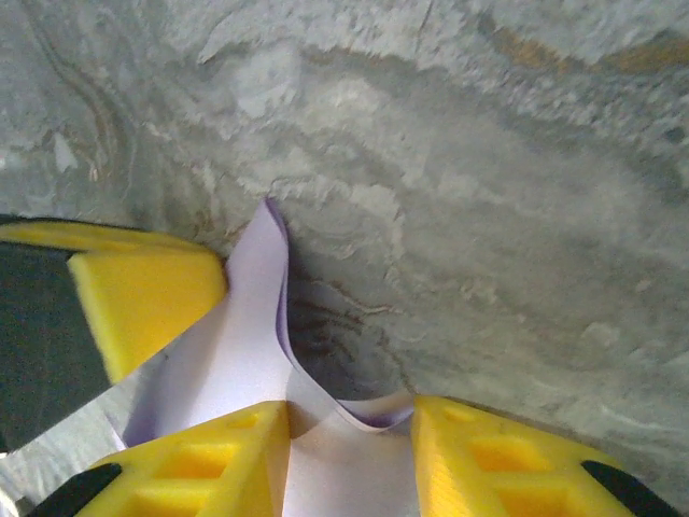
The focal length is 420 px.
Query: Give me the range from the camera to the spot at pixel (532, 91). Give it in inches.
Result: 2.8 in, roughly.
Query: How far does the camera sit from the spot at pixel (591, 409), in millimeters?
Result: Somewhere near 78 mm.
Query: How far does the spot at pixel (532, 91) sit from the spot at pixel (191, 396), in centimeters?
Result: Estimated: 14.5 cm.
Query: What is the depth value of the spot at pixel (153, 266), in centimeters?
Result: Depth: 11.4 cm.
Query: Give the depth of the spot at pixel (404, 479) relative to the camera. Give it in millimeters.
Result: 99 mm or so.
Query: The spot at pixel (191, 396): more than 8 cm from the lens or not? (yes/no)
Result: Yes.
